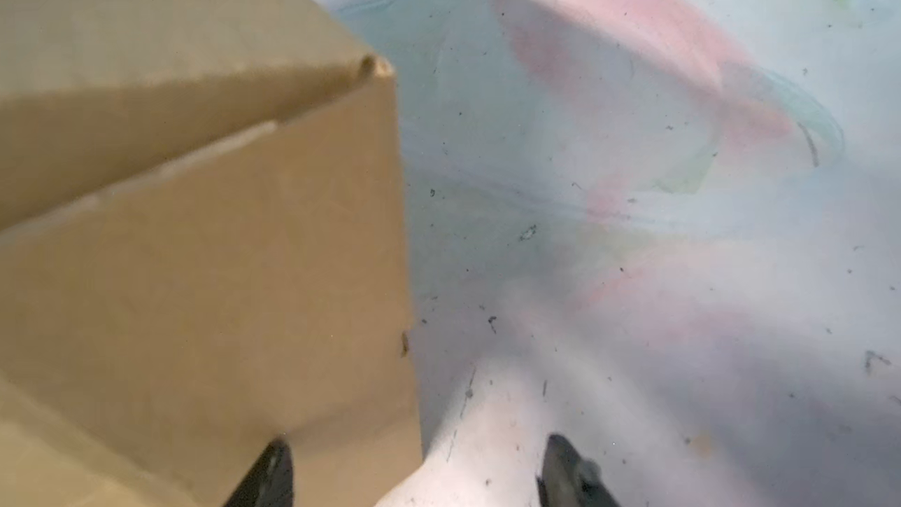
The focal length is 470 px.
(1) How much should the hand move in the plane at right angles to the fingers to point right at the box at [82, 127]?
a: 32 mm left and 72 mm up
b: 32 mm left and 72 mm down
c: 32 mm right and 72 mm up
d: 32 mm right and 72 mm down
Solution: a: 32 mm left and 72 mm up
